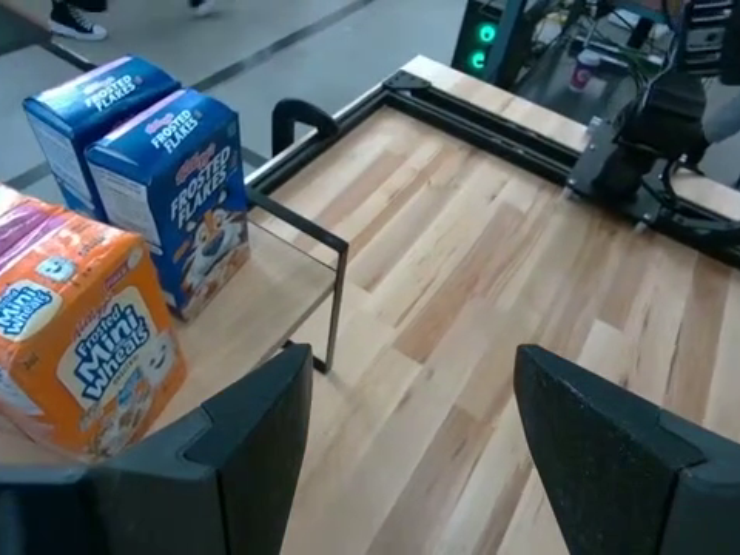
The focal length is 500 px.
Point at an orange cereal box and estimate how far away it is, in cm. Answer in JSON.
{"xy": [51, 330], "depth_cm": 18.4}
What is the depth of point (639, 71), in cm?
236.0
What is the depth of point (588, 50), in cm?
230.9
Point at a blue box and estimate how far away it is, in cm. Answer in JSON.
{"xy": [82, 108], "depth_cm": 25.7}
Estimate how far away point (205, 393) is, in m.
0.298
